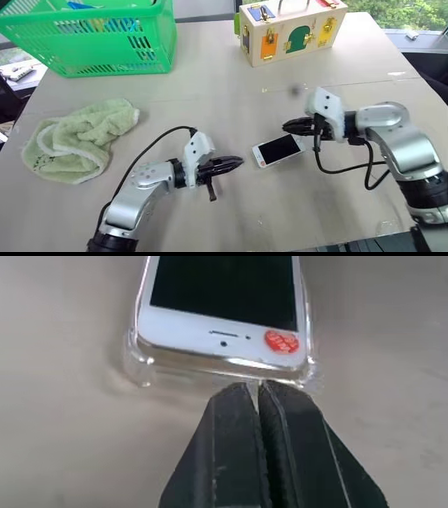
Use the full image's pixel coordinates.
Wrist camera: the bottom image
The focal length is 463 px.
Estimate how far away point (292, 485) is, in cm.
6.3
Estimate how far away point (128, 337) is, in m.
0.14
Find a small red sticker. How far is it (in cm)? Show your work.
Location: (281, 341)
Opposite edges: (264, 340), (299, 345)
Span in the image = sqrt((299 - 264)**2 + (345 - 340)**2) = 35 px
Real span ~ 1.1 cm
Depth = focal length * real span / span in the image = 463 * 1.1 / 35 = 14.6 cm
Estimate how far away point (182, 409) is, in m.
0.13
